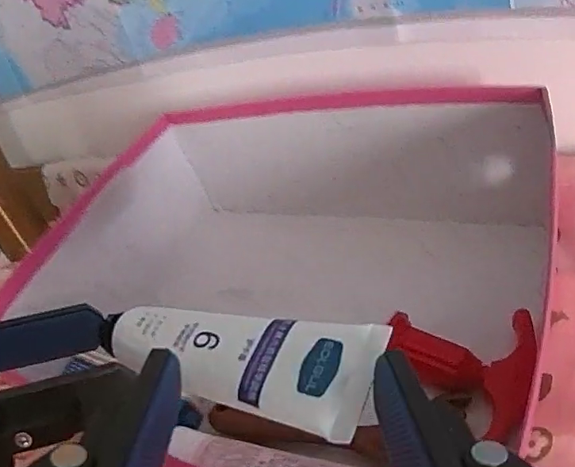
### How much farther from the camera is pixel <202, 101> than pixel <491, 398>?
19.8 centimetres.

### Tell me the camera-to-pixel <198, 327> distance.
14.8 centimetres.

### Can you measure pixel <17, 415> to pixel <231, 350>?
6.4 centimetres.

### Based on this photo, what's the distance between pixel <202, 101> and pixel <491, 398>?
33.0 centimetres.

